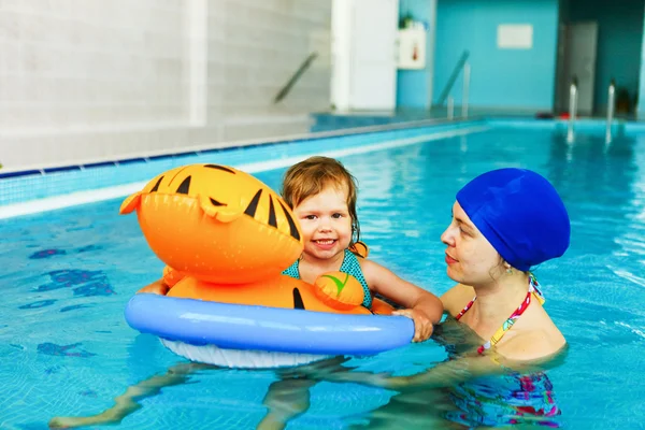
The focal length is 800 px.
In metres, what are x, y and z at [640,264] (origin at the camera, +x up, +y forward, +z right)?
(-0.27, 4.27, 1.69)

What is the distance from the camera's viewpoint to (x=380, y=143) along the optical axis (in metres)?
11.4

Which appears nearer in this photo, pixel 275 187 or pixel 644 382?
pixel 644 382

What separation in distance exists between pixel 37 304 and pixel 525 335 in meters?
1.94

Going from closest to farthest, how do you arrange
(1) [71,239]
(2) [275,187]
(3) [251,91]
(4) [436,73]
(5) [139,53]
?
1. (1) [71,239]
2. (2) [275,187]
3. (5) [139,53]
4. (3) [251,91]
5. (4) [436,73]

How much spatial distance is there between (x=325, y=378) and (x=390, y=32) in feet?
49.3

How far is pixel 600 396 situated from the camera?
7.98 feet

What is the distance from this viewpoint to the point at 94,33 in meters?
7.95

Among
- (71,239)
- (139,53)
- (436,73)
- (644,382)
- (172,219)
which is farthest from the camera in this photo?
(436,73)

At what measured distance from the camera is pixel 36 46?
712cm

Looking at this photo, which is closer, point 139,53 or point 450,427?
point 450,427

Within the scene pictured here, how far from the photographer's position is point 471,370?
2357mm

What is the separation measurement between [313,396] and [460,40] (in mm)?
19616

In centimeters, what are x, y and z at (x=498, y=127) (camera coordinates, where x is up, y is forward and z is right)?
(178, 1633, 358)

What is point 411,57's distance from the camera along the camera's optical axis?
19125 mm

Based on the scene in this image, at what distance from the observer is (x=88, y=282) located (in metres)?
3.61

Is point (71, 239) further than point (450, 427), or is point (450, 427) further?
point (71, 239)

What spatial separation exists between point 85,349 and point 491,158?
7848 mm

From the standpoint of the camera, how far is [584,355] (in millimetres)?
2805

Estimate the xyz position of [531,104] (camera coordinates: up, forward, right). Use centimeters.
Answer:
(282, 2052, 535)

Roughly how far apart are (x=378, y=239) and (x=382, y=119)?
9194 millimetres

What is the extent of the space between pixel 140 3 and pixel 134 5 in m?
0.12

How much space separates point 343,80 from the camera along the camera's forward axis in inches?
628
